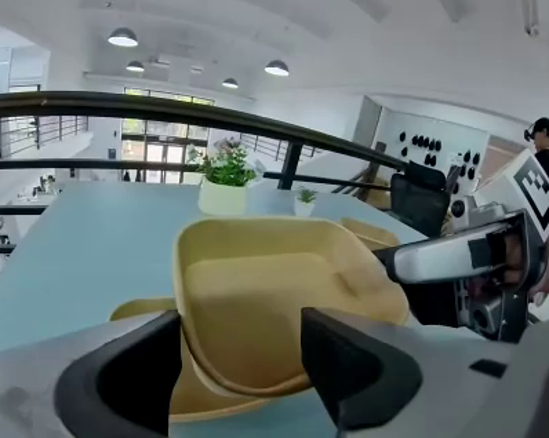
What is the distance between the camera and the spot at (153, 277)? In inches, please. 10.2 inches.
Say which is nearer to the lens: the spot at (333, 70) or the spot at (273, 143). The spot at (333, 70).
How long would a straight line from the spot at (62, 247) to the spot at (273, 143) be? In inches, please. 252.8 inches.
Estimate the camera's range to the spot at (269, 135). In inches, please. 32.4 inches.
